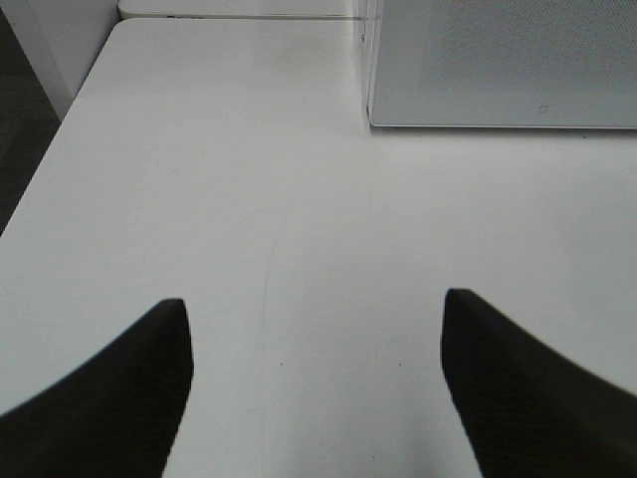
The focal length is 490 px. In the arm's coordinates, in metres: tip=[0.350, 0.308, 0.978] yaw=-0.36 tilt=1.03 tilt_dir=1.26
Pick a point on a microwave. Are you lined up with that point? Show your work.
Microwave: at (498, 60)
Where the gripper would land if lowered straight down: below the picture
Error right in the picture ≈ 0.158 m
Error up in the picture ≈ 0.344 m
Picture right, in the arm's axes = (cos(yaw), sin(yaw)) = (cos(-0.36), sin(-0.36)) = (0.936, -0.352)
Picture up, in the arm's axes = (-sin(yaw), cos(yaw)) = (0.352, 0.936)
Move = error right * picture right + error up * picture up = 0.158 * (0.936, -0.352) + 0.344 * (0.352, 0.936) = (0.269, 0.266) m
Goal = tip + move = (0.350, 0.308) + (0.269, 0.266) = (0.619, 0.574) m
Length of the move = sqrt(0.269^2 + 0.266^2) = 0.378 m
Lined up (within 0.02 m)? 0.378 >= 0.02, so no
